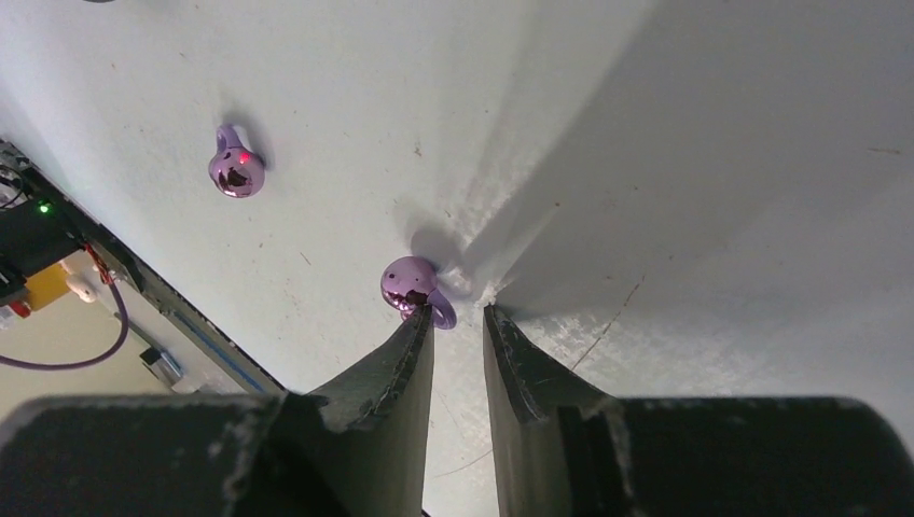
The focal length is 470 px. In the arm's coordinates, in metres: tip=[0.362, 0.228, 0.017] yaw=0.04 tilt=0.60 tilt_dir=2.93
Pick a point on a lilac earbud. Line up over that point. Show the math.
Lilac earbud: at (236, 166)
Spot straight below the gripper: (469, 301)
Error right in the picture: about -0.095 m
Error up in the picture: about 0.025 m
Picture right, in the arm's axes = (cos(yaw), sin(yaw)) = (cos(0.04), sin(0.04)) = (0.999, 0.040)
Picture up, in the arm's axes = (-sin(yaw), cos(yaw)) = (-0.040, 0.999)
Move = error right * picture right + error up * picture up = -0.095 * (0.999, 0.040) + 0.025 * (-0.040, 0.999) = (-0.096, 0.021) m
Goal = tip + move = (0.362, 0.228) + (-0.096, 0.021) = (0.266, 0.249) m
Distance to move = sqrt((-0.096)^2 + 0.021^2) = 0.098 m
Lined up before moving (within 0.02 m)? 0.098 >= 0.02, so no
